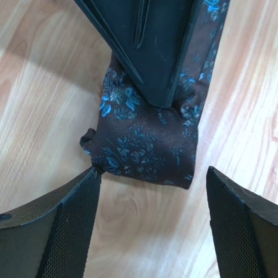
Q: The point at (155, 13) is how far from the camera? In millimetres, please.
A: 107 mm.
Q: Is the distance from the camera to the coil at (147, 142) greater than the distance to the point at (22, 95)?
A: No.
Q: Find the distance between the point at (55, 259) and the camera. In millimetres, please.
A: 83 mm.
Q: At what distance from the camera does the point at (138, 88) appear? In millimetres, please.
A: 127 mm.
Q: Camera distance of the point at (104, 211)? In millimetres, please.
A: 165 mm.
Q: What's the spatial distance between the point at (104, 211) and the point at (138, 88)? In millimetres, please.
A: 85 mm.
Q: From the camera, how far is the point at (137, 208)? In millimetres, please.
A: 168 mm.
